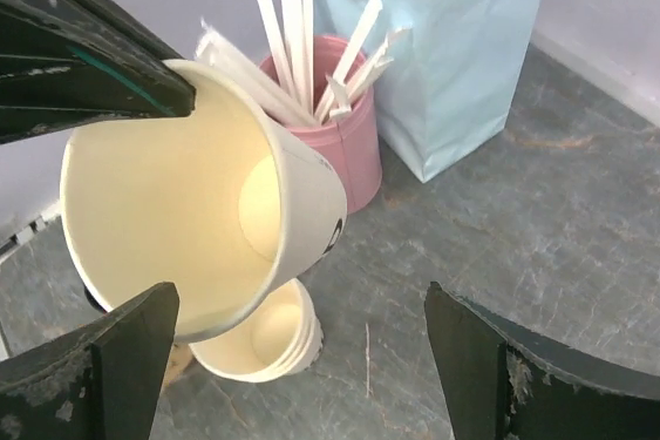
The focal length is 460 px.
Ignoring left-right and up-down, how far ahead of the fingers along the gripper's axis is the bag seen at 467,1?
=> about 235 mm
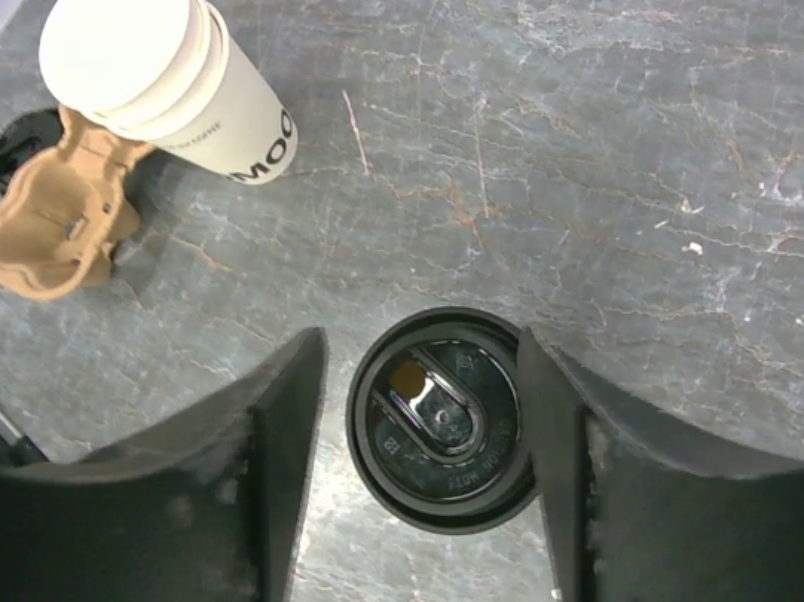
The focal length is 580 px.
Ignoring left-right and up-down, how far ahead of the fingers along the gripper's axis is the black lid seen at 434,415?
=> about 20 mm
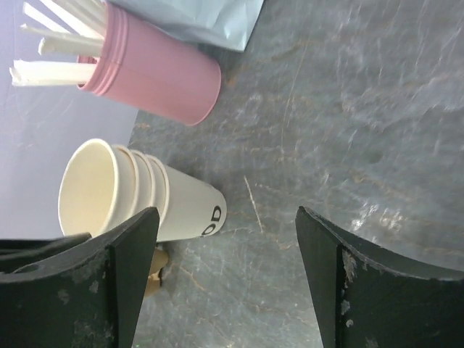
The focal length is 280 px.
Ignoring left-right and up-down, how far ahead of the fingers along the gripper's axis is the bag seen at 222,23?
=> about 272 mm
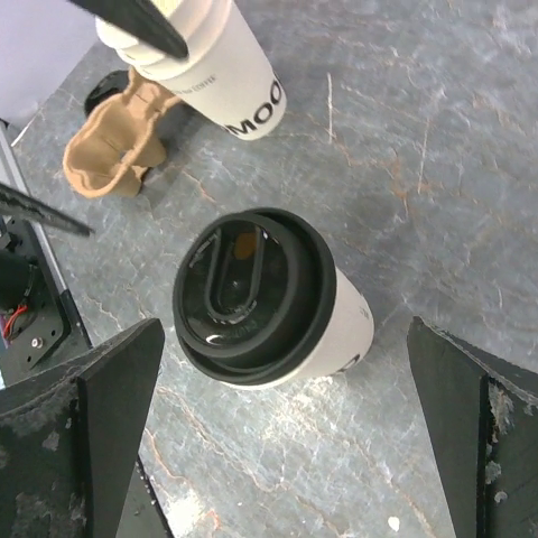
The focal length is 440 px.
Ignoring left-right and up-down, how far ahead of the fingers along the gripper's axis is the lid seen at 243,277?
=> about 52 mm
